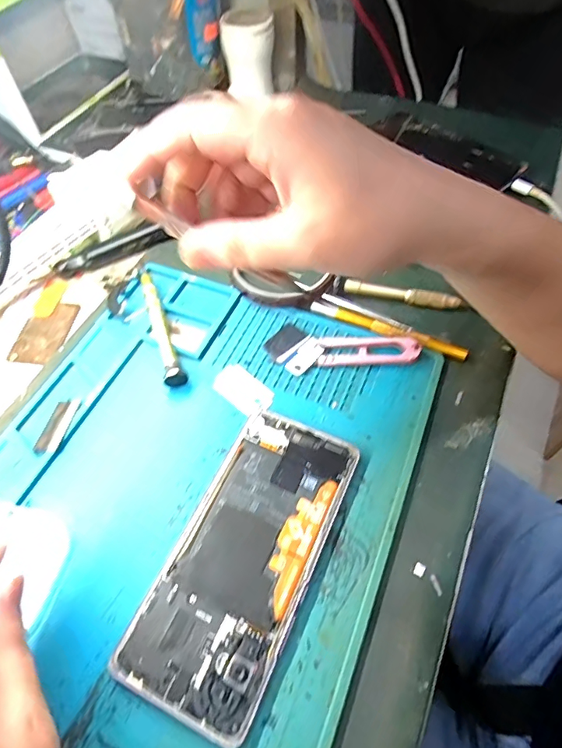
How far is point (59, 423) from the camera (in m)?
0.295
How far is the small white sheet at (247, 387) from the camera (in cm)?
30.9
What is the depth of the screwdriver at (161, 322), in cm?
33.3
